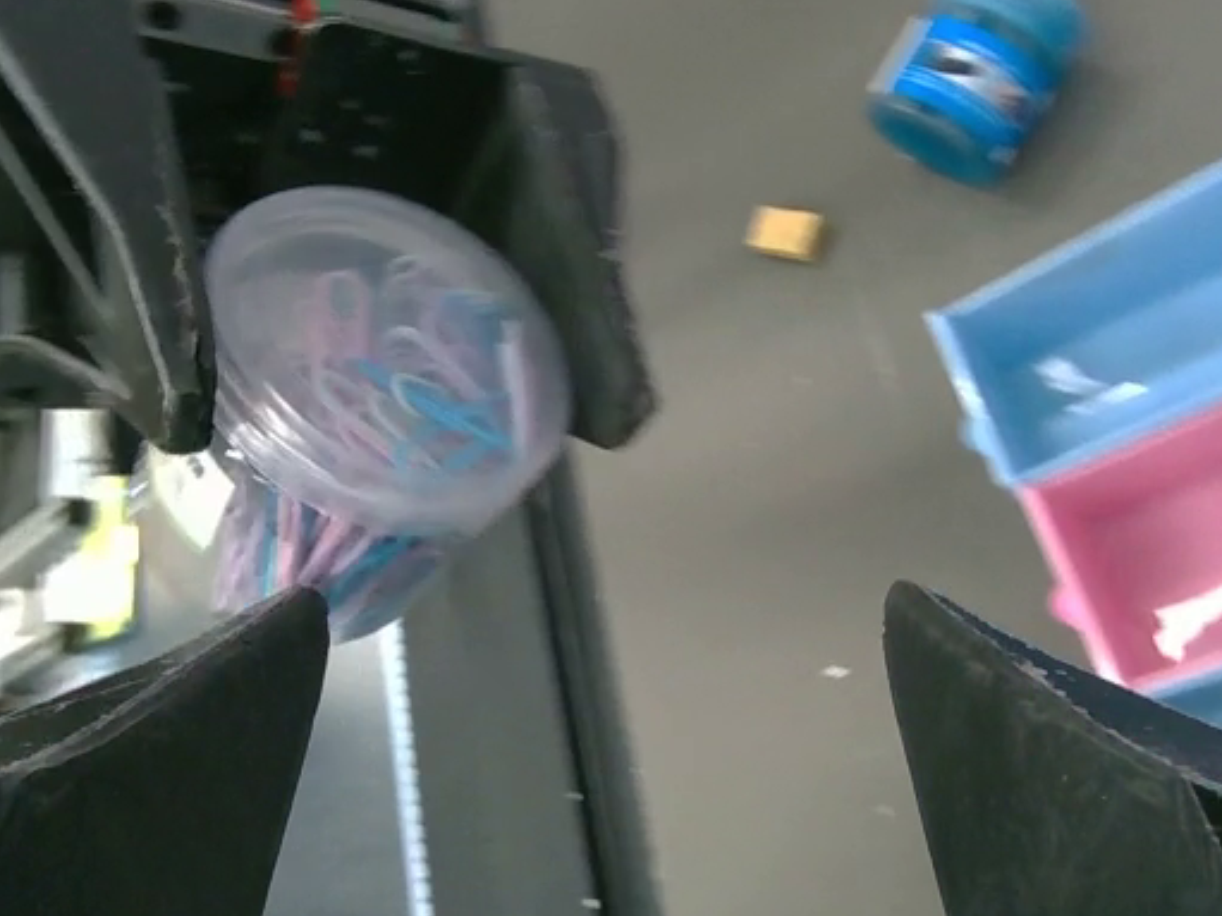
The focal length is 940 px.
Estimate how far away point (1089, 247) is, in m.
0.33
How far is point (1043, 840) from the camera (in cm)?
9.5
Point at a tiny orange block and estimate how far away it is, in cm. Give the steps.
Position in the image: (787, 235)
Edges: (750, 228), (821, 238)
Span in pixels = √((821 - 750)² + (238 - 228)²) = 72 px
Physical span ≈ 3.8 cm
Distance = focal length · physical span / span in pixels = 940 · 3.8 / 72 = 49.6 cm
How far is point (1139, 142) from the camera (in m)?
0.39
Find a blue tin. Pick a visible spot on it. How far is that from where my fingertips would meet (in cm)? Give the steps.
Where the fingertips would meet: at (602, 604), depth ≈ 14.9 cm
Blue tin: at (969, 80), depth ≈ 37.9 cm
Ahead = object depth - fingertip depth = 37.9 - 14.9 = 23.0 cm
Right of the fingertips ≈ 14.4 cm
Down from the fingertips ≈ -18.2 cm
Straight-line distance = √(ahead² + right² + down²) = √(23.0² + 14.4² + (-18.2)²) = 32.7 cm
